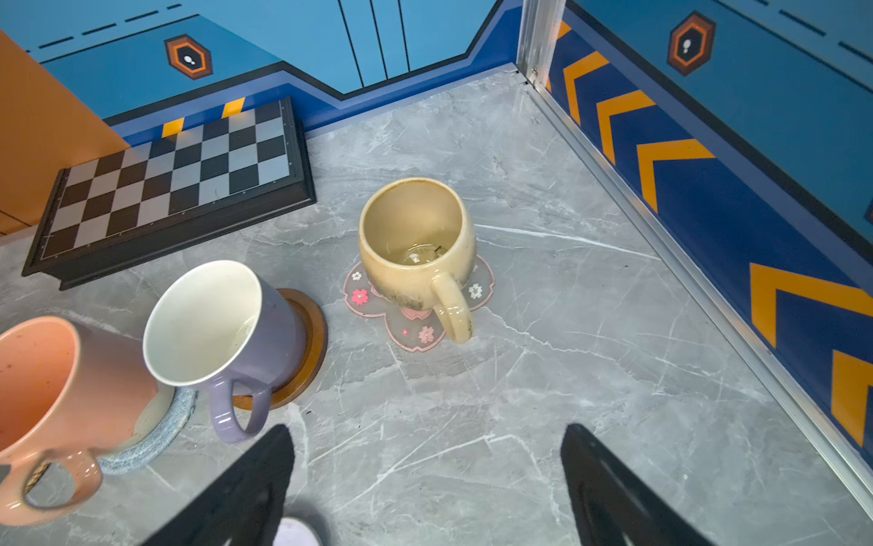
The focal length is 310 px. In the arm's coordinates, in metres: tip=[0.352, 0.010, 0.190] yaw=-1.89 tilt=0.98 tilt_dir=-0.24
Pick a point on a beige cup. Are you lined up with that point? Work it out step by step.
Beige cup: pixel (416, 245)
Going straight down, the gripper lands at: (450, 442)
Gap right in the image ≈ -0.027 m
Gap up in the image ≈ 0.170 m
Image right, in the arm's axes = (cos(yaw), sin(yaw)) = (cos(-1.89), sin(-1.89)) = (-0.314, -0.949)
Image up, in the arm's axes = (-sin(yaw), cos(yaw)) = (0.949, -0.314)
Move = gap right * image right + gap up * image up = -0.027 * (-0.314, -0.949) + 0.170 * (0.949, -0.314) = (0.170, -0.028) m
Goal = tip + move = (0.352, 0.010) + (0.170, -0.028) = (0.522, -0.018) m
Distance to move = sqrt(0.170^2 + (-0.028)^2) = 0.172 m
Lined up (within 0.02 m)? 0.172 >= 0.02, so no
